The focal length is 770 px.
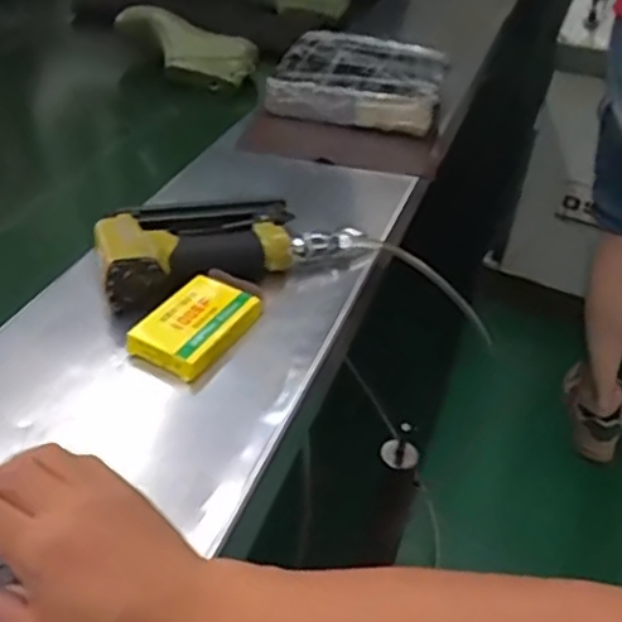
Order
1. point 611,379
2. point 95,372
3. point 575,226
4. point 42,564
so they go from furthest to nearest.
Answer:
point 575,226
point 611,379
point 95,372
point 42,564

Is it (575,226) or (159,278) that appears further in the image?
(575,226)

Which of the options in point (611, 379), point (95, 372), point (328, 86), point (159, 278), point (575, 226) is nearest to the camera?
point (95, 372)

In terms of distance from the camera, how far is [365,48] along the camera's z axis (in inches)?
43.44

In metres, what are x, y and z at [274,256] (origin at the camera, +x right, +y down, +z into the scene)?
(-0.033, -0.049, 0.689)

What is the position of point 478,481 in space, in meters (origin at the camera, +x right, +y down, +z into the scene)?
(0.337, 0.343, 1.582)

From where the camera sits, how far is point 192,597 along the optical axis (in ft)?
1.24

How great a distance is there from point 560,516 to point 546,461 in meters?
0.15

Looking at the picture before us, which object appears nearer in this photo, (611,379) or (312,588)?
(312,588)

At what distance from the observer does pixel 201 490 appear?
1.609ft

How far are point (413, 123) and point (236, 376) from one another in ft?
1.68

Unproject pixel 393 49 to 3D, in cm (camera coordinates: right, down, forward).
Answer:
(11.8, -37.9, 112.6)

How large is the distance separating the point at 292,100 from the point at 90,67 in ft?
3.44

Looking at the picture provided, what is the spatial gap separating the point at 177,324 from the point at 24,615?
0.27 metres

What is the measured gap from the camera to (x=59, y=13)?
174.3cm

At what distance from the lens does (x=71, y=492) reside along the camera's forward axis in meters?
0.40

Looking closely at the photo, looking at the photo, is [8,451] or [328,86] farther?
[328,86]

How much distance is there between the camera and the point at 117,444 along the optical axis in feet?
1.69

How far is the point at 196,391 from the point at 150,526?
182mm

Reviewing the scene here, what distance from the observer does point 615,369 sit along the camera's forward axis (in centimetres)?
154.4

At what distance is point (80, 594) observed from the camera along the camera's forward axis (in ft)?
1.21

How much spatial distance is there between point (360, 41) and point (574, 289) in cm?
102.7

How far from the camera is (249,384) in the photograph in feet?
1.94
